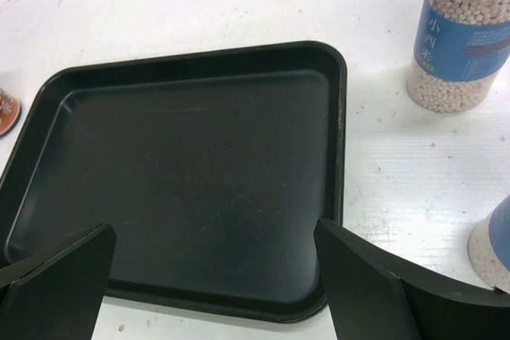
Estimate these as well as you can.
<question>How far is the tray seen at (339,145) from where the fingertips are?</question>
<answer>approximately 0.159 m</answer>
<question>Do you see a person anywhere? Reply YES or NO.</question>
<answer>NO</answer>
